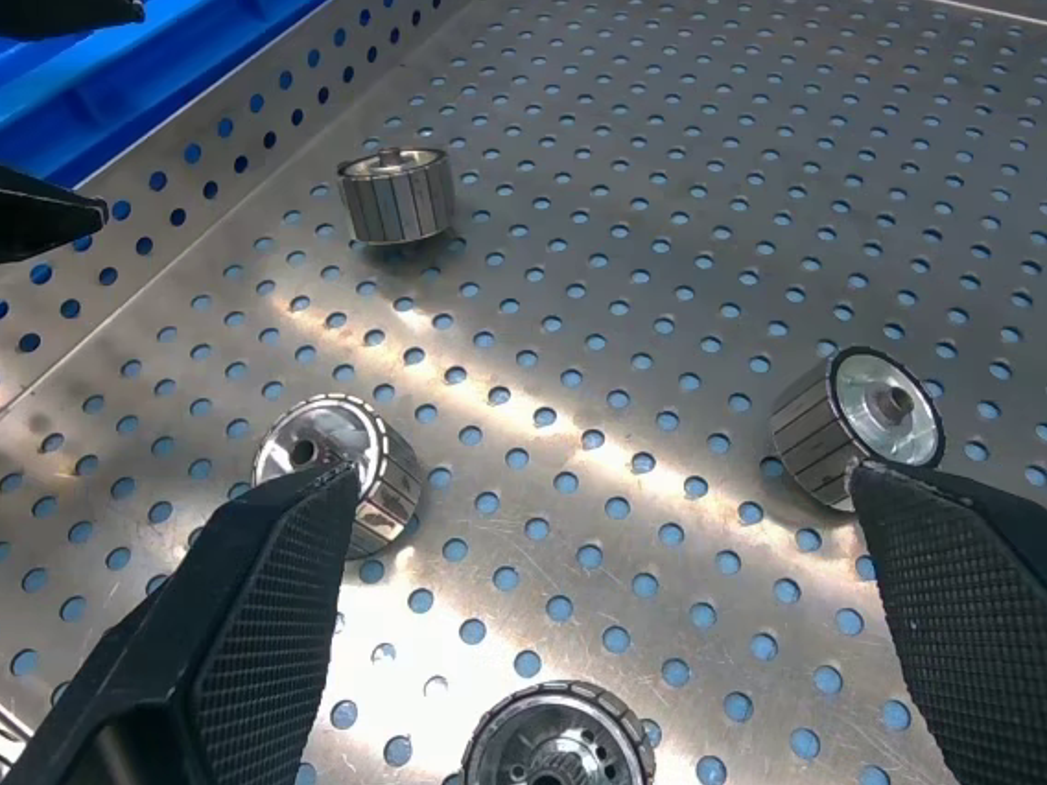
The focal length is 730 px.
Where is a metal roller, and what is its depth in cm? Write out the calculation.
Location: (397, 190)
Endpoints: (345, 202), (453, 187)
Size in the image = √((453 - 345)² + (202 - 187)²) = 109 px
True size ≈ 3.5 cm
Distance = focal length · true size / size in the image = 730 · 3.5 / 109 = 23.4 cm
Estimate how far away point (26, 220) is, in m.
0.145
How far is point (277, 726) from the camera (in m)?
0.071
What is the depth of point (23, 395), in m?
0.223
